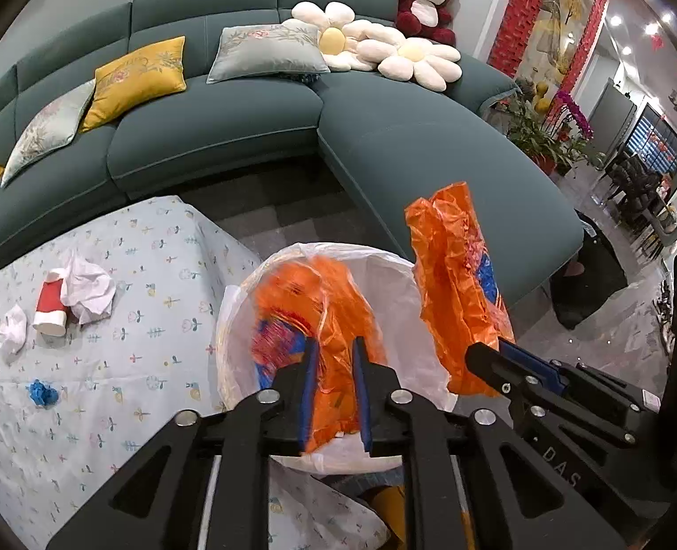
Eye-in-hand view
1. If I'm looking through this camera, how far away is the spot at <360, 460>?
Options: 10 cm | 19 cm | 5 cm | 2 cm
19 cm
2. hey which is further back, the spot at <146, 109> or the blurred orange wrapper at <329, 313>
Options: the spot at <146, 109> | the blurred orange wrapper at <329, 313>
the spot at <146, 109>
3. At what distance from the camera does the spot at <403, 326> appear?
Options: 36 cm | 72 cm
36 cm
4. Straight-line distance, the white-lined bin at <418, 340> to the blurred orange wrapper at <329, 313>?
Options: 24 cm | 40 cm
24 cm
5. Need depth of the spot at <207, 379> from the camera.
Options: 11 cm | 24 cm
24 cm
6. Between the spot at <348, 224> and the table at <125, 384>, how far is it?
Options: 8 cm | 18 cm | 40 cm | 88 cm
88 cm
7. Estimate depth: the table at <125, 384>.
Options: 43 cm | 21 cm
21 cm
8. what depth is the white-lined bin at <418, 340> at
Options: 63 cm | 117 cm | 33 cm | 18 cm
33 cm
